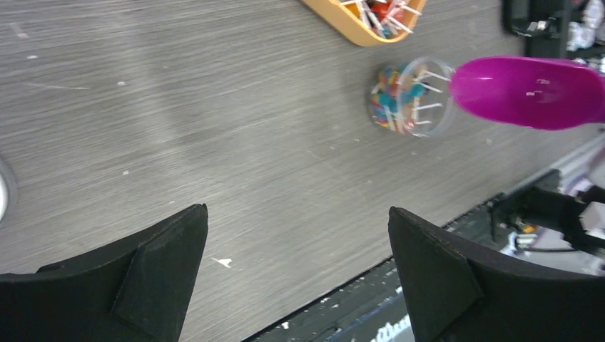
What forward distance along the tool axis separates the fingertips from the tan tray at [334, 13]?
The tan tray at [334, 13]: 21.8 centimetres.
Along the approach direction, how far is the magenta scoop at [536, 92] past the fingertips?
Close to 14.0 centimetres.
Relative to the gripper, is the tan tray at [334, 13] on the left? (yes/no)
no
